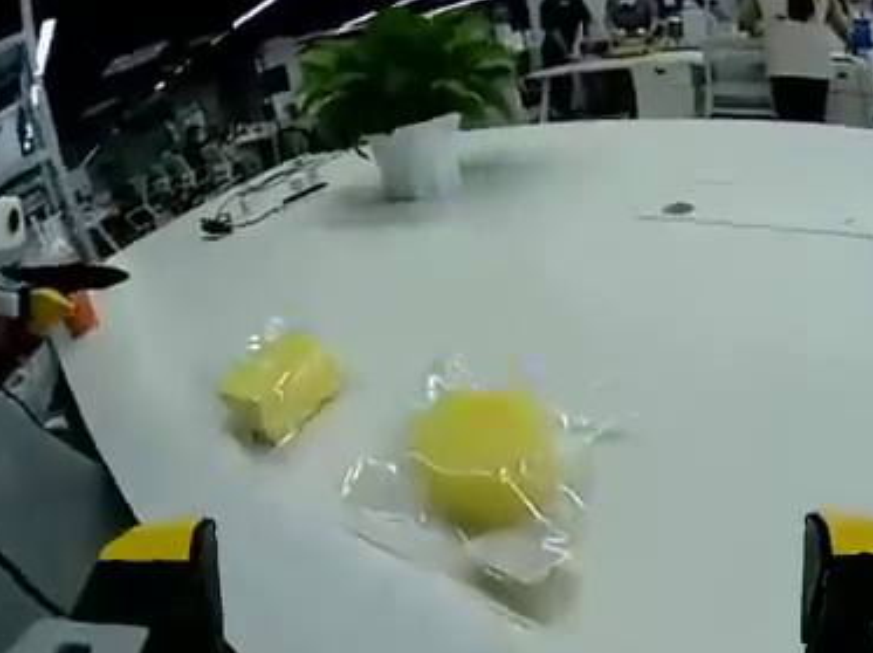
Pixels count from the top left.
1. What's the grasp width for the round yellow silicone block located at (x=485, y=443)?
Around 7.3 centimeters.
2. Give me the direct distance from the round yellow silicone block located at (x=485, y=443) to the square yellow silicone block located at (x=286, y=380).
Around 19.1 centimeters.
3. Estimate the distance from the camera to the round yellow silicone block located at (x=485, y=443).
Around 25.1 centimeters.
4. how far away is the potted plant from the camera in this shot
Around 69.6 centimeters.
